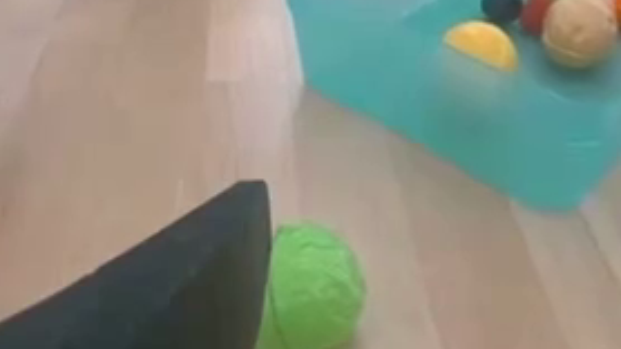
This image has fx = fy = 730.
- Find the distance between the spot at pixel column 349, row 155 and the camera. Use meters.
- 0.364 meters
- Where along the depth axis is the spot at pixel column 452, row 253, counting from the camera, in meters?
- 0.315 meters
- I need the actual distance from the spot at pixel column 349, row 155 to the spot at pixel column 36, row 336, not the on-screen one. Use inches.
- 11.9 inches
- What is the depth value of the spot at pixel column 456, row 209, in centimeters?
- 33.5 centimeters
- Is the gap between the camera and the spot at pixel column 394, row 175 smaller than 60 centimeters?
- yep
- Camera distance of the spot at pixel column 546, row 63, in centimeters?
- 42.2 centimeters
